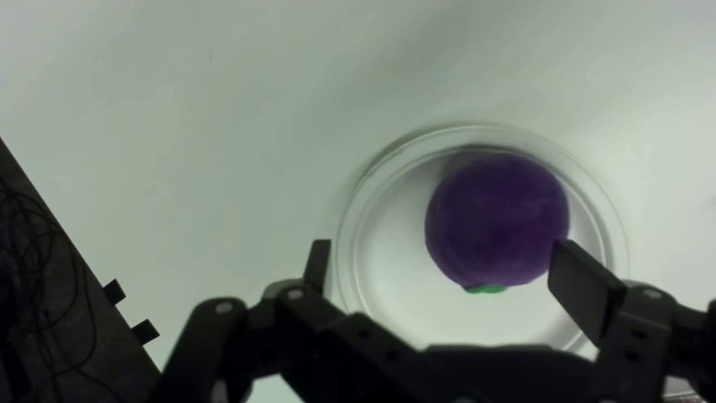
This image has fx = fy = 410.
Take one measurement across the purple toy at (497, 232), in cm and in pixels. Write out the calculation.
Physical size ≈ 7.2 cm
Edge pixels: (490, 155), (503, 286)
Apparent size = √((503 - 490)² + (286 - 155)²) = 132 px
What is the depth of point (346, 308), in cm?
29.4
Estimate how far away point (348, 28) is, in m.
0.255
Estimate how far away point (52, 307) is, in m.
1.504
